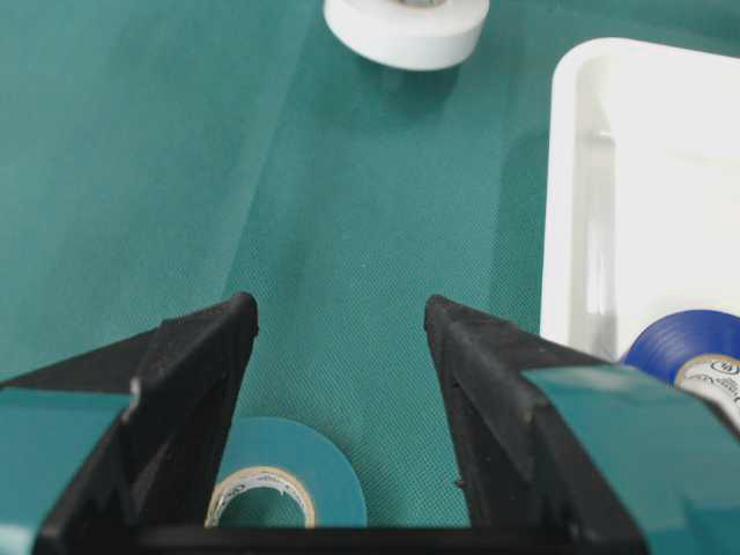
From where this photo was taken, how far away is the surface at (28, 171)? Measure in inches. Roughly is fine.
13
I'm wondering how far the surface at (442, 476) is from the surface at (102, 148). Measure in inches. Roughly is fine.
8
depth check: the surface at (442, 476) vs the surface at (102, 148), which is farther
surface at (102, 148)
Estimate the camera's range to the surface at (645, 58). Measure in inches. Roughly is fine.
13
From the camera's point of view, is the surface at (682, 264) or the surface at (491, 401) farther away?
surface at (682, 264)
